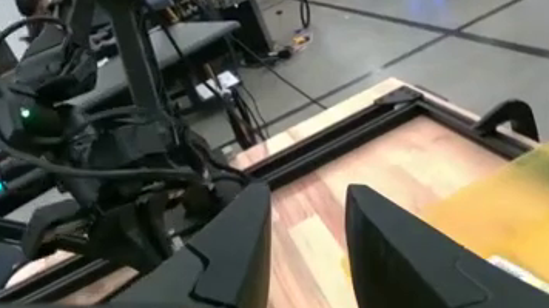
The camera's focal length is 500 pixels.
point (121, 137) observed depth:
45.7 cm
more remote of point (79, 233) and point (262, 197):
point (79, 233)
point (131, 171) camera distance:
45.6 cm
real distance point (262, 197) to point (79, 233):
39.7 cm
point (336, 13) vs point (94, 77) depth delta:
444.5 cm
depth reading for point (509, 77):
258.5 cm
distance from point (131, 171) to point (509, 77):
255.0 cm
